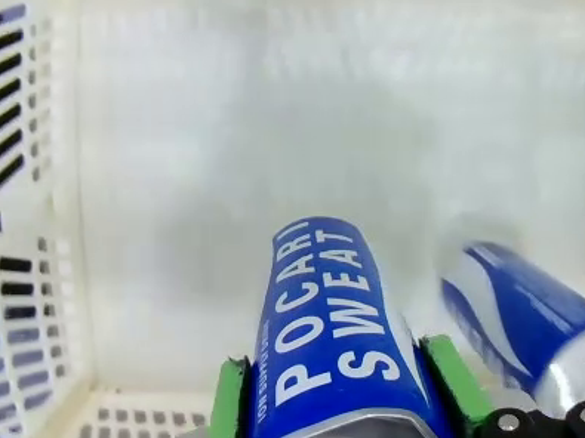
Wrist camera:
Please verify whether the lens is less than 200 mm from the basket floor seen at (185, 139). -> no
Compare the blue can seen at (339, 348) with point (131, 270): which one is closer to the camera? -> the blue can seen at (339, 348)
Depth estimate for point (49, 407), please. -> ~254 mm
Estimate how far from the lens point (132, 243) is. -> ~295 mm
